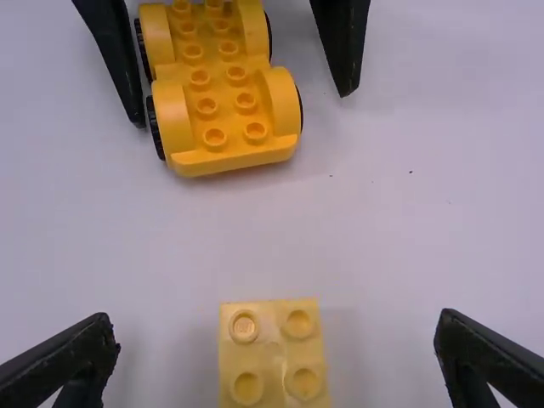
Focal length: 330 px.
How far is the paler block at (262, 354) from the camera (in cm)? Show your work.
Actual span ≈ 3.1 cm
Edges: (218, 355), (323, 353)
Span in pixels = √((323 − 218)² + (355 − 353)²) = 105 px
Distance from the camera = focal length × actual span ÷ span in pixels = 330 × 3.1 ÷ 105 = 9.7 cm
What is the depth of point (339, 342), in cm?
12.2
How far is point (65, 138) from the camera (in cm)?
14.9
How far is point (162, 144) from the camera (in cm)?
12.7
